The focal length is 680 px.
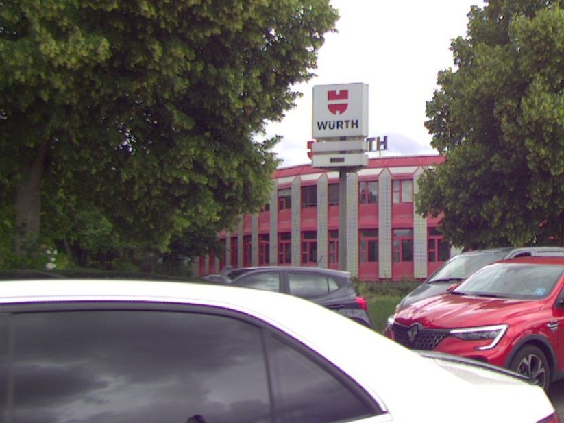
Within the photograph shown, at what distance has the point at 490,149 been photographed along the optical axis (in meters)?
18.9

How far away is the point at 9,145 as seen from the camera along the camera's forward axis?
11.9 m

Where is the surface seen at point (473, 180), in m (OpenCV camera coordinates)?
(5.35, -0.83, 18.42)

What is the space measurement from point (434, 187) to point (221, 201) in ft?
29.5

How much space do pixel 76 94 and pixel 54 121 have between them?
45.4 inches

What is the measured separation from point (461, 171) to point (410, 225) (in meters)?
20.9

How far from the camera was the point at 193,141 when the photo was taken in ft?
38.2

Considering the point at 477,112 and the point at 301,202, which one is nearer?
the point at 477,112

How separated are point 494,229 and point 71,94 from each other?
12.1 m

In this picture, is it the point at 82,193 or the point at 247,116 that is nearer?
the point at 247,116

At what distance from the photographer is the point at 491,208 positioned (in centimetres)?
1811

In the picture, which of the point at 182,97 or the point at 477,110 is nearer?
the point at 182,97

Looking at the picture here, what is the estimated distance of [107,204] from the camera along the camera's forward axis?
13.1 m

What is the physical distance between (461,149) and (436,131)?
13.6ft

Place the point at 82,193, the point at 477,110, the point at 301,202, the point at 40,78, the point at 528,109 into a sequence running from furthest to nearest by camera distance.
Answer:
the point at 301,202, the point at 477,110, the point at 528,109, the point at 82,193, the point at 40,78

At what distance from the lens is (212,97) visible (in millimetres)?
11564

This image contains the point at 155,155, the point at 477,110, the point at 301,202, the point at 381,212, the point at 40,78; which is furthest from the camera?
the point at 301,202

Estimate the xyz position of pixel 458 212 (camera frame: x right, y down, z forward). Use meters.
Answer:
(5.40, 0.04, 20.21)

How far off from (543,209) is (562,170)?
13.7ft

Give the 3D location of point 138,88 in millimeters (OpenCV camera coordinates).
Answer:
(-1983, -1666, 10110)

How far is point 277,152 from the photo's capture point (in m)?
13.5

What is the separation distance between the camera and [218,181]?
42.4 ft

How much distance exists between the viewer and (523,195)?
722 inches
